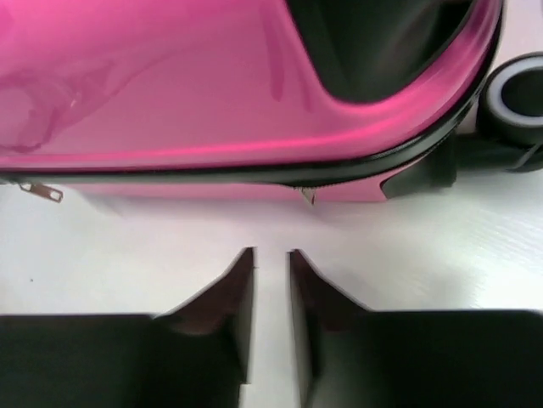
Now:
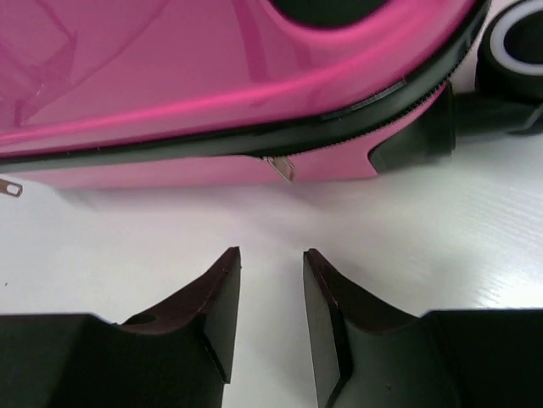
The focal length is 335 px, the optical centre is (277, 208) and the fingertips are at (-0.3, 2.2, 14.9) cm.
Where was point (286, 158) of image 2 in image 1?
[315, 189]
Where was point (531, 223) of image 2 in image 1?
[521, 250]
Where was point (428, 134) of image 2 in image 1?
[432, 171]
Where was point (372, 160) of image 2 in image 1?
[384, 188]
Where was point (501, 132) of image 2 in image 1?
[496, 169]
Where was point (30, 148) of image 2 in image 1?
[89, 166]
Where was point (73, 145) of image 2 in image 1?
[129, 167]
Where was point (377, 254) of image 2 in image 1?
[380, 268]
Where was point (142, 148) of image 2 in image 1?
[194, 173]
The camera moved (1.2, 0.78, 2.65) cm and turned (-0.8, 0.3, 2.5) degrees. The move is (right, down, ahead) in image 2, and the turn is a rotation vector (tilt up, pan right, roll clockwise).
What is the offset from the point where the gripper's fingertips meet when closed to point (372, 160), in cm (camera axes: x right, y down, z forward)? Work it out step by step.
Match in image 1: (384, 188)
Lens distortion: small
Corrected for the turn = (384, 188) rotated by (0.8, -0.3, -2.5) degrees = (381, 179)
Disparity in y = 179 - 160 = 19 px
Pixels from centre = 179 - 208 = -29 px
Depth = (focal length · move down - pixels from centre · move ahead) / disparity = (335 · 0.78 - (-29) · 2.65) / 19 = (261.3 - (-76.85)) / 19 = 338.15 / 19 = 17.8 cm
Right of the camera = (x - centre x) · depth / focal length = (372 - 277) · 17.8 / 335 = 5.0 cm
Down from the camera = (y - centre y) · depth / focal length = (160 - 208) · 17.8 / 335 = -2.6 cm
From the fingertips = (right, down, depth) - fingertips = (5.0, -2.6, 17.8) - (-0.3, 2.2, 14.9) = (5.3, -4.8, 2.9) cm
Is that point where the fingertips would close? no
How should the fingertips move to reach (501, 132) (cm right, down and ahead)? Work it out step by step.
Match in image 1: (496, 169)
Lens distortion: small
Corrected for the turn = (496, 169) rotated by (0.8, -0.3, -2.5) degrees = (492, 155)
Disparity in y = 155 - 132 = 23 px
Pixels from centre = 155 - 208 = -53 px
Depth = (focal length · move down - pixels from centre · move ahead) / disparity = (335 · 0.78 - (-53) · 2.65) / 23 = (261.3 - (-140.45)) / 23 = 401.75 / 23 = 17.5 cm
Right of the camera ≈ 11.9 cm
Down from the camera ≈ -4.0 cm
From the fingertips = (right, down, depth) - fingertips = (11.9, -4.0, 17.5) - (-0.3, 2.2, 14.9) = (12.2, -6.2, 2.6) cm
Is that point where the fingertips would close? no
